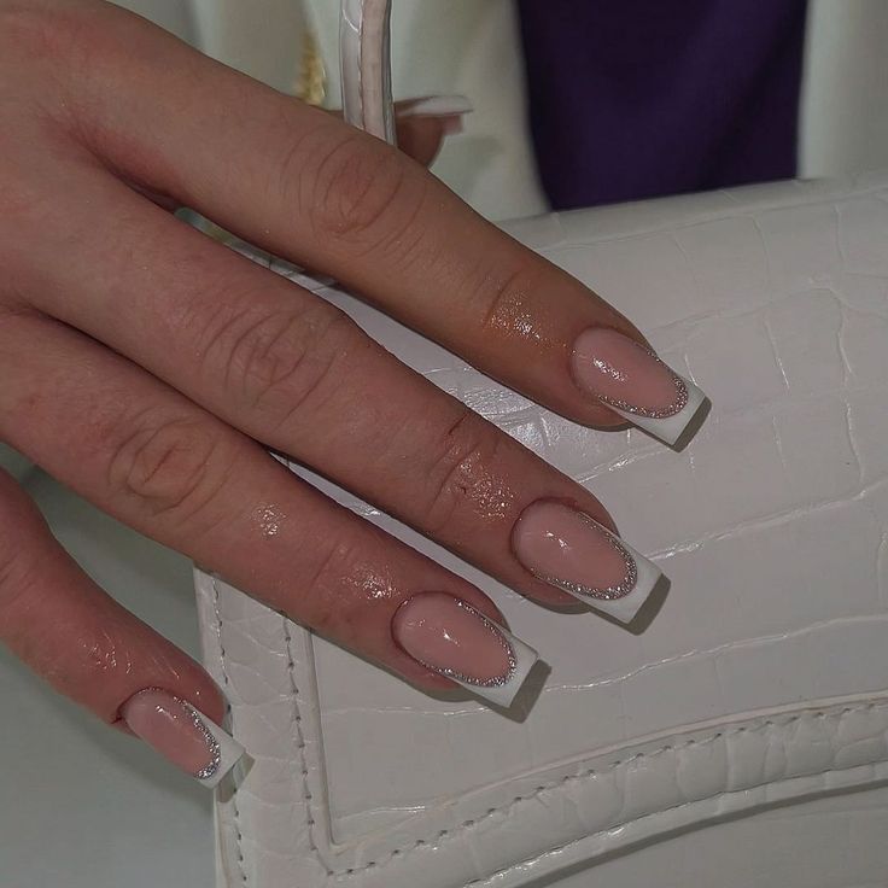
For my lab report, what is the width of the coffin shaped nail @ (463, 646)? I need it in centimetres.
1.0 cm
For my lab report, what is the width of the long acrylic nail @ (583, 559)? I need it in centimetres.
1.0 cm
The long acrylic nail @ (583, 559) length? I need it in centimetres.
Probably 2.0 cm.
